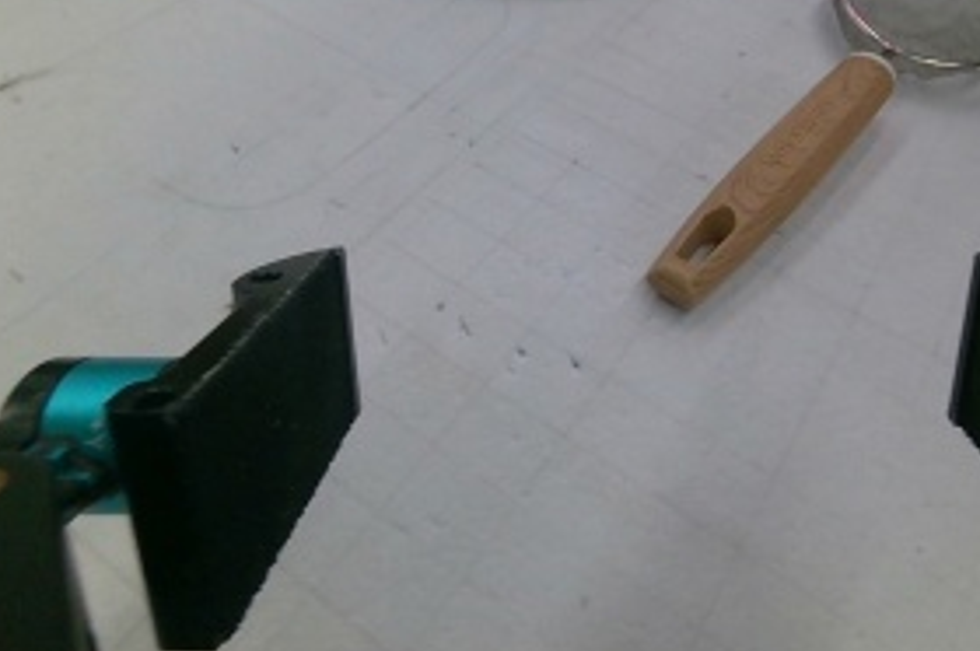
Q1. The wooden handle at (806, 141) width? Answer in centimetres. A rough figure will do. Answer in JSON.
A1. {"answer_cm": 2}

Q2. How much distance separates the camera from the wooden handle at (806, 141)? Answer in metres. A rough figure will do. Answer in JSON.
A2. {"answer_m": 0.24}

